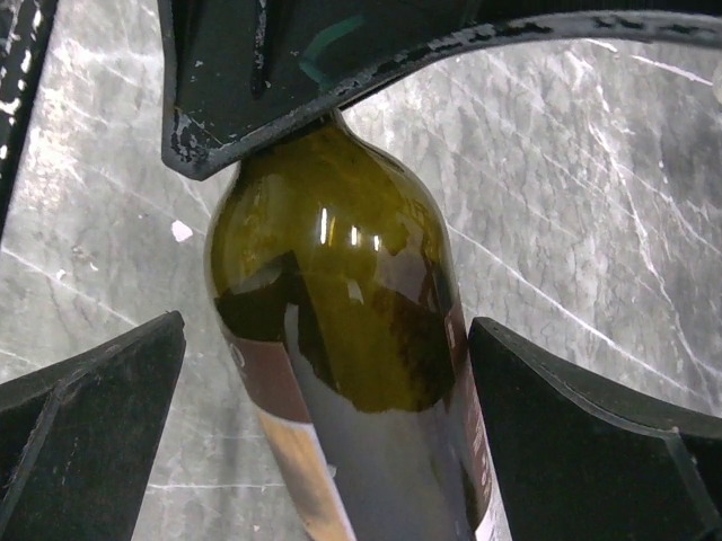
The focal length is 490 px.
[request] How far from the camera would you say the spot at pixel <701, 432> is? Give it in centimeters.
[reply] 6.6
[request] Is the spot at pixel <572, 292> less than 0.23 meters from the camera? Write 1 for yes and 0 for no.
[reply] 0
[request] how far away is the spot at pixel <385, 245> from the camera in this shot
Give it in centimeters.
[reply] 12.3
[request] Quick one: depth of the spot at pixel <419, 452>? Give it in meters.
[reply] 0.139
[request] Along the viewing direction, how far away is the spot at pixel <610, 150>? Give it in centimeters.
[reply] 31.7
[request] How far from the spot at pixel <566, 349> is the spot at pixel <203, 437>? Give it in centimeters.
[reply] 20.9
